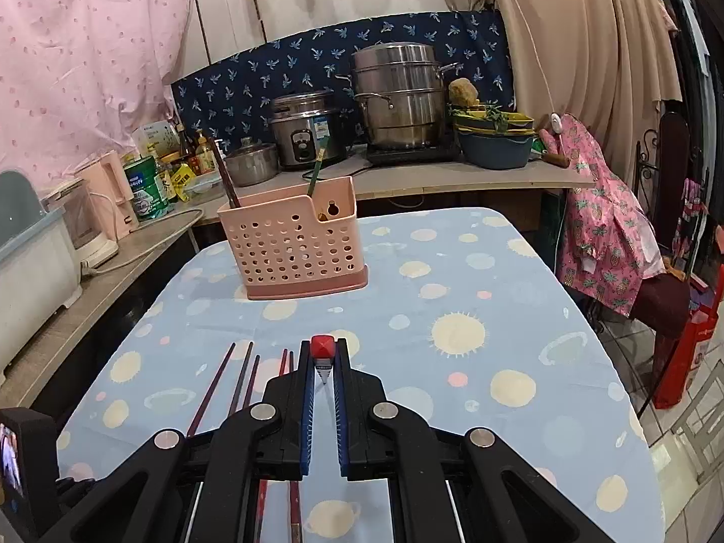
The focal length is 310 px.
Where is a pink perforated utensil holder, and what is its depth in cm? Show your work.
Position in the image: (296, 243)
Endpoints: (231, 248), (359, 228)
Size in pixels = sqrt((359 - 231)**2 + (248 - 228)**2) = 130 px
Real size ~ 18.1 cm
Depth = focal length * real size / size in pixels = 310 * 18.1 / 130 = 43.2 cm
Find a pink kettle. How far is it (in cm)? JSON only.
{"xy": [105, 193], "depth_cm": 66.7}
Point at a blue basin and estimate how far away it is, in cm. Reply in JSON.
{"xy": [494, 145], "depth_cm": 65.8}
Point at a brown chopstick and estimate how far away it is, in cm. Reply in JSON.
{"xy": [225, 178], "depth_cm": 43.0}
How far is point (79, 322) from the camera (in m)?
0.39
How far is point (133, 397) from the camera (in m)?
0.33
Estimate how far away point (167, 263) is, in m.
0.73
